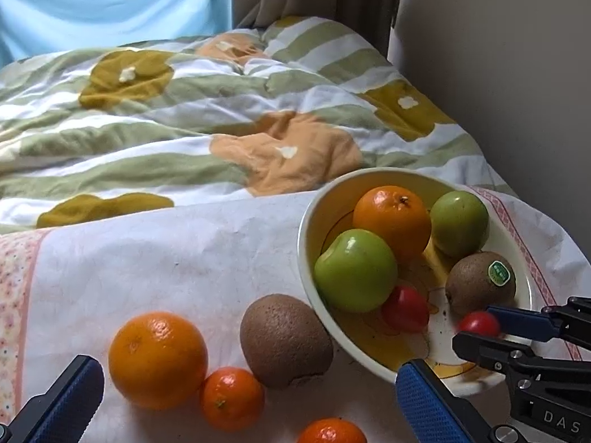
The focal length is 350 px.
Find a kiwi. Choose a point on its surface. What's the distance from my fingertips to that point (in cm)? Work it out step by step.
Where the fingertips would meet: at (250, 351), depth ~ 13.1 cm
Kiwi: at (285, 344), depth ~ 18.6 cm
Ahead = object depth - fingertip depth = 18.6 - 13.1 = 5.5 cm
Right of the fingertips ~ 2.0 cm
Down from the fingertips ~ 1.1 cm
Total distance = sqrt(ahead**2 + right**2 + down**2) = sqrt(5.5**2 + 2.0**2 + 1.1**2) = 6.0 cm
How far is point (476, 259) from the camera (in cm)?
21.6
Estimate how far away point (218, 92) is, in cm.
67.5
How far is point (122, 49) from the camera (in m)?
0.78
